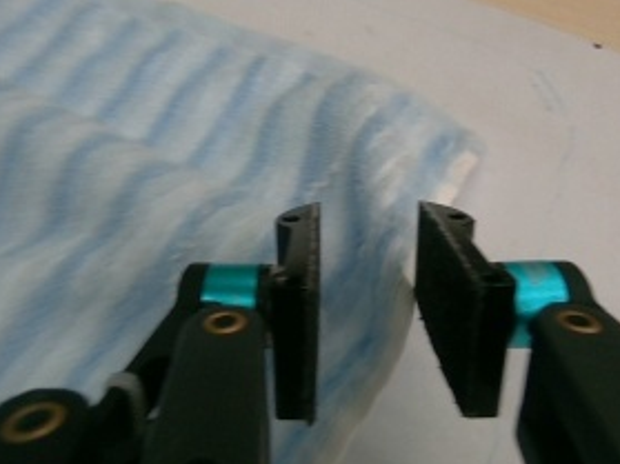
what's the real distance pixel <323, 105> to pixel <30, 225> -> Around 0.097 metres.
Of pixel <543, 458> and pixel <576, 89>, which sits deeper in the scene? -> Pixel <576, 89>.
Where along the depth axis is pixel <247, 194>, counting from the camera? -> Around 0.147 metres.
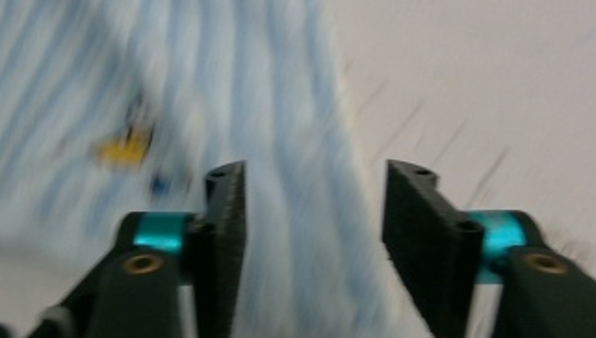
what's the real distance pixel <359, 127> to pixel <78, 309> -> Around 0.137 metres.
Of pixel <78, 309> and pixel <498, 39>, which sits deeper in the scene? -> Pixel <498, 39>.
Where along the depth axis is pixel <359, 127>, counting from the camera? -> Around 0.177 metres.
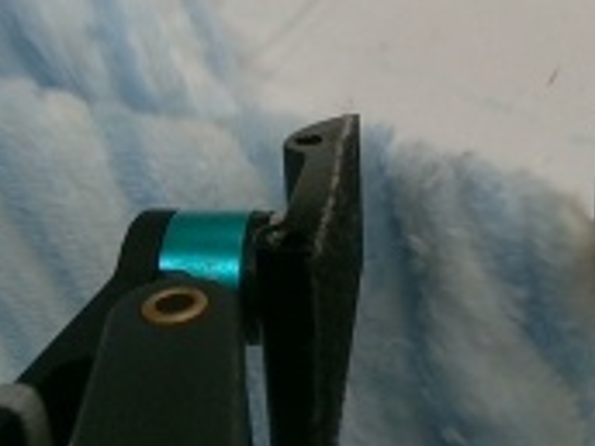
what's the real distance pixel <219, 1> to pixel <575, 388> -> Around 0.127 metres.
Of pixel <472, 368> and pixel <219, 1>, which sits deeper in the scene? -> Pixel <219, 1>.
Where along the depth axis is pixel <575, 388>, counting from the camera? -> Around 0.093 metres.
